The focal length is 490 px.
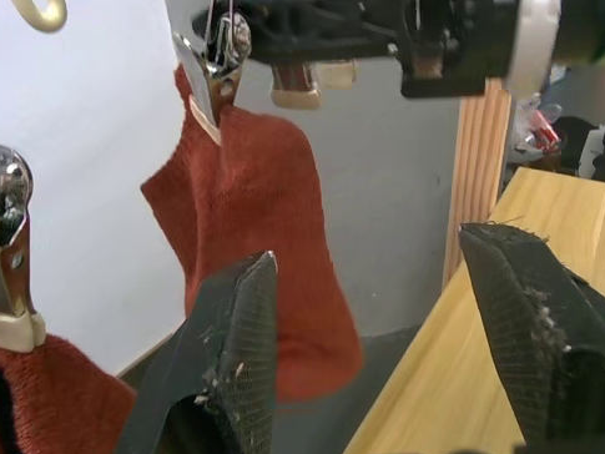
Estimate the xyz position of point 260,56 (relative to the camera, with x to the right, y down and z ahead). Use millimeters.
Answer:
(-13, -55, 161)

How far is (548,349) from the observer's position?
64mm

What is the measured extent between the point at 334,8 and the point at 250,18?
26 millimetres

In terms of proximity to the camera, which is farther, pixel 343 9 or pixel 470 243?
pixel 343 9

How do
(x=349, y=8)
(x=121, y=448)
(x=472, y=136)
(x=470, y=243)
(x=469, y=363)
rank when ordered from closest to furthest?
1. (x=121, y=448)
2. (x=470, y=243)
3. (x=349, y=8)
4. (x=469, y=363)
5. (x=472, y=136)

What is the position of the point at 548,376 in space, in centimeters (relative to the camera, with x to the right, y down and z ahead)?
(3.3, 2.0, 6.5)

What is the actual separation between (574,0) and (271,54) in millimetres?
90

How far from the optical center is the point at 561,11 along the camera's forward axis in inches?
5.23

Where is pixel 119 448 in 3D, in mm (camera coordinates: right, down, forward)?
(-23, 28, 63)

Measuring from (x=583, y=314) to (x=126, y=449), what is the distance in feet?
0.206

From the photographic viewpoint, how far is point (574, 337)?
6.2 centimetres

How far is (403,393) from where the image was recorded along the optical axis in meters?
0.300

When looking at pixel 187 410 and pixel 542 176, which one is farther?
pixel 542 176

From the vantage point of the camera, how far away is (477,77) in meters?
0.153

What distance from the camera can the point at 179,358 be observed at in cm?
7.1

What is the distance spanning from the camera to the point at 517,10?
0.443 ft

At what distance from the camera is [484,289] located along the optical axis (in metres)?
0.092

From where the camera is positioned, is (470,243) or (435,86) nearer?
(470,243)

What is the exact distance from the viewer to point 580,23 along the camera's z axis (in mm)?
135

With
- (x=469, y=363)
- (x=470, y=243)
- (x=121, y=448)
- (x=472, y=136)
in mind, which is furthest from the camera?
(x=472, y=136)

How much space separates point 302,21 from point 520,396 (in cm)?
12.1

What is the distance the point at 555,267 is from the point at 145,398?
64mm

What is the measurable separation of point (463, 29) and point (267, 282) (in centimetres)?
9.7
